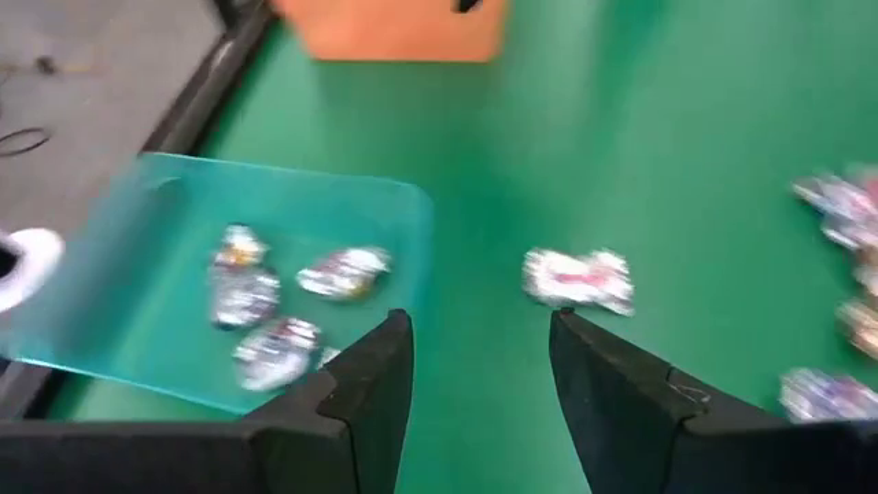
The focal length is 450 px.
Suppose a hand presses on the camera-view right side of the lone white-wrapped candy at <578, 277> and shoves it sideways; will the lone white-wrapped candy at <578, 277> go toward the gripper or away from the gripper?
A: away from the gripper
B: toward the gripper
B: toward the gripper
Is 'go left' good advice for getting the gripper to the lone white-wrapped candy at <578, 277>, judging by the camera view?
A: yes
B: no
B: no
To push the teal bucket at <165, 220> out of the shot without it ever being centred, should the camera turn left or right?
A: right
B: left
A: right
